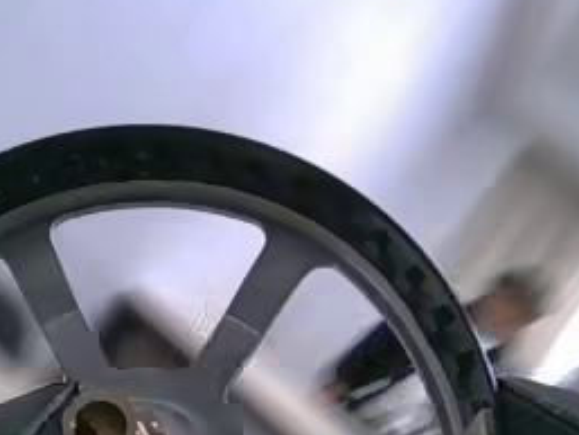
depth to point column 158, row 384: 10.2 cm
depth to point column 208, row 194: 10.5 cm
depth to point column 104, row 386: 10.4 cm
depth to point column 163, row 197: 10.6 cm
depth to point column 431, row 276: 10.3 cm
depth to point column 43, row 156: 10.1 cm
